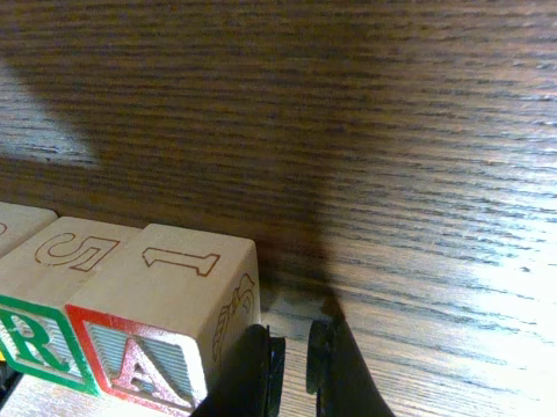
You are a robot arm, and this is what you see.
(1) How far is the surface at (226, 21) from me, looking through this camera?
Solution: about 2.6 inches
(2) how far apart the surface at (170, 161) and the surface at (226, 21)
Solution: about 1.3 inches
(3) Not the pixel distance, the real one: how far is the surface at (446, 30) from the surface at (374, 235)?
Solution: about 1.6 inches
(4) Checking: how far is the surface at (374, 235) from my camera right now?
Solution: about 3.1 inches
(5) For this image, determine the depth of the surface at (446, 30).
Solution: about 2.3 inches
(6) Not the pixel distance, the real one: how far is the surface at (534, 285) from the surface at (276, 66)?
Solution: about 2.6 inches
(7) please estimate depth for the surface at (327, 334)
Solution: about 3.3 inches
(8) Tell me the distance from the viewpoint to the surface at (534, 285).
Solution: about 2.9 inches
